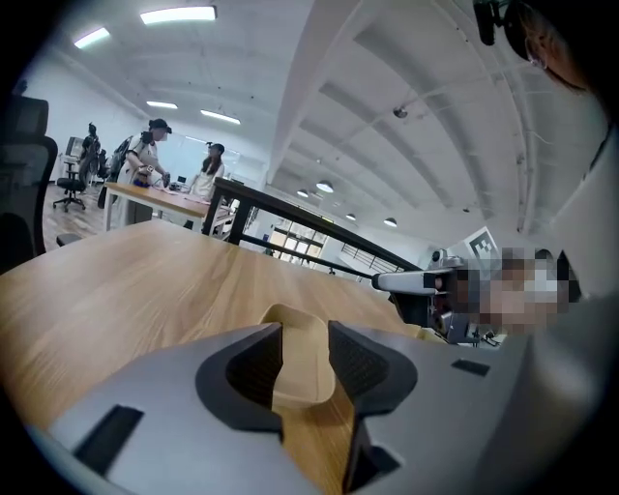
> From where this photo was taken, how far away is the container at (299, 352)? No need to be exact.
Around 23 centimetres.
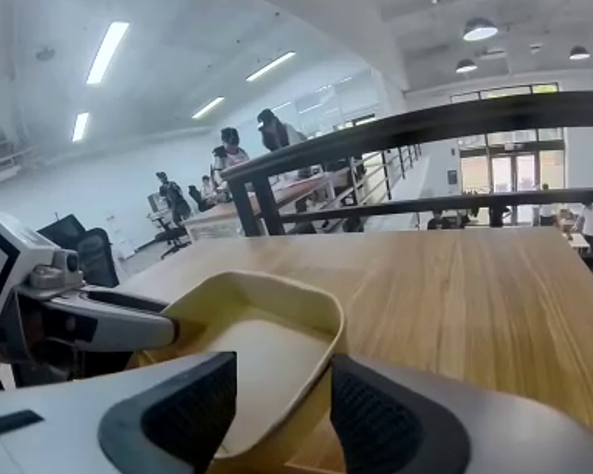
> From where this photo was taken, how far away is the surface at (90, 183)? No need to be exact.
Around 423 centimetres.
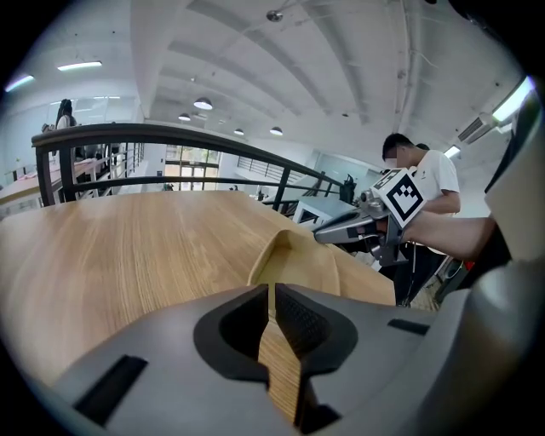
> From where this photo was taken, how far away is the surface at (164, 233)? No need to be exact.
Around 25 centimetres.
